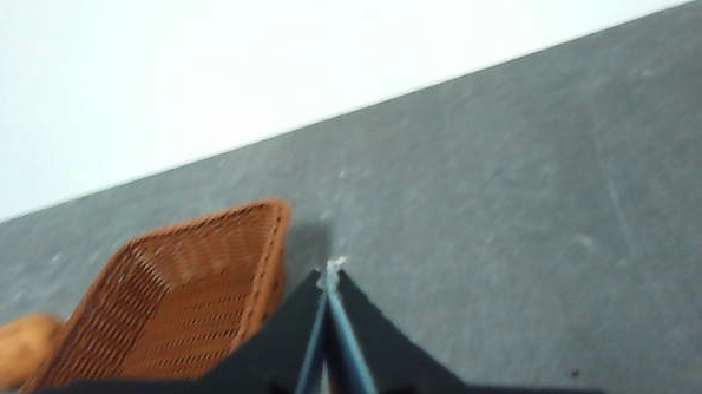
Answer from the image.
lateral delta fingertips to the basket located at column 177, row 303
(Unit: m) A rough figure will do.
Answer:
0.15 left
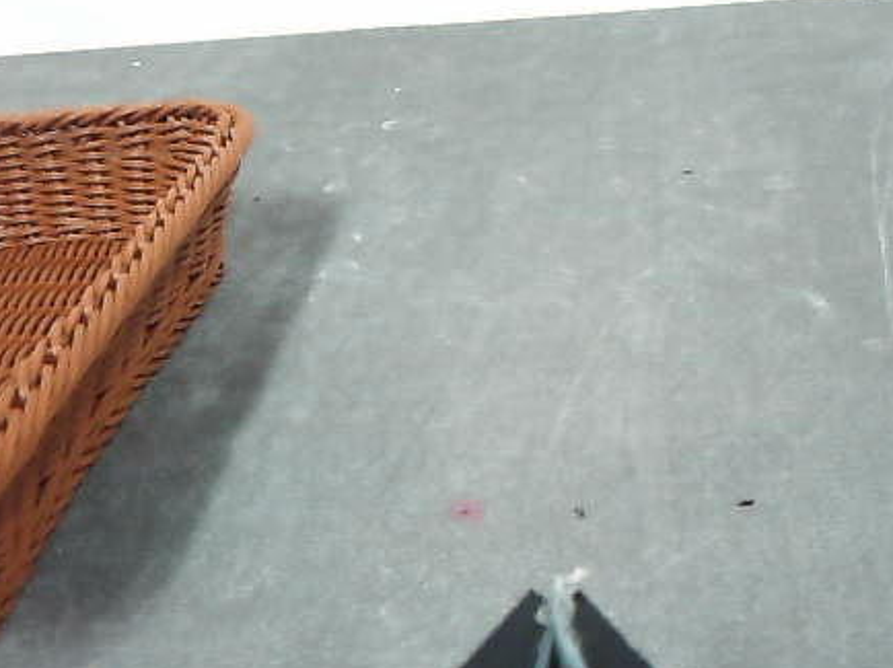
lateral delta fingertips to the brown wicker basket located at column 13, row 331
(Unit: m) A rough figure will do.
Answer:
0.23 left
